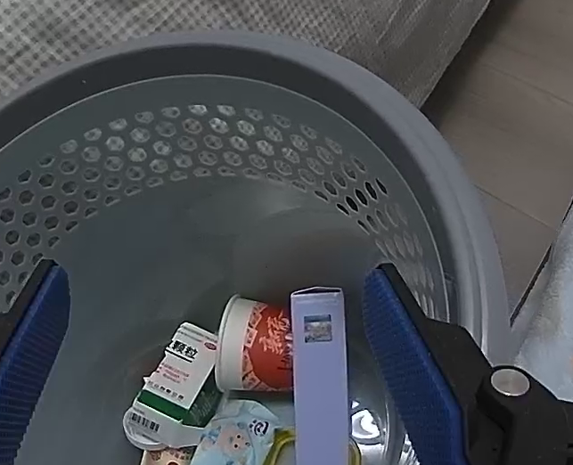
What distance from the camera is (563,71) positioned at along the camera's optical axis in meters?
0.708

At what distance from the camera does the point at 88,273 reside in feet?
1.066

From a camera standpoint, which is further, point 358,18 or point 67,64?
point 358,18

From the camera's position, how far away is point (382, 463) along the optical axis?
314mm

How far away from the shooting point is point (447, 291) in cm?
15.5

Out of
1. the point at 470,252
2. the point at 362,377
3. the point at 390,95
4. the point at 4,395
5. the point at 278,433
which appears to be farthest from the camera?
the point at 278,433

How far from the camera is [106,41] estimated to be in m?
0.282

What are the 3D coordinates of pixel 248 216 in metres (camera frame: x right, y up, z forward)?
(-0.022, 0.009, 0.315)

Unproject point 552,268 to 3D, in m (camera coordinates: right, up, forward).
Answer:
(0.096, -0.016, 0.182)

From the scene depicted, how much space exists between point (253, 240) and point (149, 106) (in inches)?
4.36

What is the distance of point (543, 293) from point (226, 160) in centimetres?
17.1

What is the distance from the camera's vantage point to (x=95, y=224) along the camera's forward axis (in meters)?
0.307

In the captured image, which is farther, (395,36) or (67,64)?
(395,36)

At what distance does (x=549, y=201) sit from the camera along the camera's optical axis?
0.619 metres

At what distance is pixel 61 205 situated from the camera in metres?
0.285

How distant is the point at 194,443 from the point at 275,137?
23.2 centimetres

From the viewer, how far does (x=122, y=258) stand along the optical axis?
1.100 ft

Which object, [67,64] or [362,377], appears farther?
[362,377]

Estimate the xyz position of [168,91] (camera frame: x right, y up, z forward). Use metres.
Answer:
(-0.055, 0.066, 0.246)

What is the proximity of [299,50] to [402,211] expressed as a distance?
2.88 inches

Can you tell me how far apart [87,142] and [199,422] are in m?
0.210

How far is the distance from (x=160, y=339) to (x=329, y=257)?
0.169 metres

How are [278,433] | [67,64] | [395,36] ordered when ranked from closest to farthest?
[67,64] < [278,433] < [395,36]
